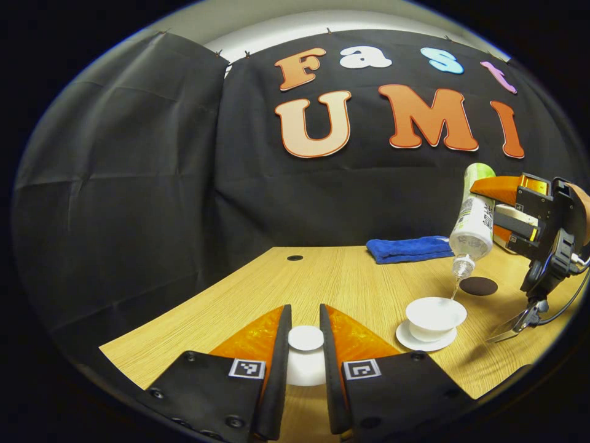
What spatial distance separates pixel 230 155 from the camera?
83.4cm

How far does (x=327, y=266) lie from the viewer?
1.893ft

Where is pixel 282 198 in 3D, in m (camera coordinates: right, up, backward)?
(-0.051, 0.106, -0.786)

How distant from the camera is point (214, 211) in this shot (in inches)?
32.38

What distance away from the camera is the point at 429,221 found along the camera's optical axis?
61.3 centimetres

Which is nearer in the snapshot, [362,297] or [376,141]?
[362,297]

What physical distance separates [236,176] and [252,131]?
24.1 centimetres

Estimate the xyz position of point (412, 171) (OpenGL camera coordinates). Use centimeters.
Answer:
(42.7, 21.0, -60.4)

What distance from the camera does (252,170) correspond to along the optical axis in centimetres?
81.3

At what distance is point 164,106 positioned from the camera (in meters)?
0.49

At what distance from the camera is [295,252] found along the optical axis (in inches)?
29.47

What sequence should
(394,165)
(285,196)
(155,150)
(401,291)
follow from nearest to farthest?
(401,291) < (155,150) < (394,165) < (285,196)

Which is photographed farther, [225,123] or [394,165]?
[225,123]

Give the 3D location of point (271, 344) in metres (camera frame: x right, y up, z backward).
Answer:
(-0.013, -0.076, -0.087)

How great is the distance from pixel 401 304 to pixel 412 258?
25.9cm

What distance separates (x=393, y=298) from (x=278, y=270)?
1.131ft

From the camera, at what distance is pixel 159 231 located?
0.53 meters

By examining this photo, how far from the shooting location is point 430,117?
1.709 ft

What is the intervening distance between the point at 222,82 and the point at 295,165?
0.79 metres

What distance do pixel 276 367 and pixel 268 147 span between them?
841 mm

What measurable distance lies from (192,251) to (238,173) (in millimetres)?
433

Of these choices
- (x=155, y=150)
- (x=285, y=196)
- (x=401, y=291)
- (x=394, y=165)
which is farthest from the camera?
(x=285, y=196)

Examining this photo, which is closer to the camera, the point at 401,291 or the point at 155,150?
the point at 401,291
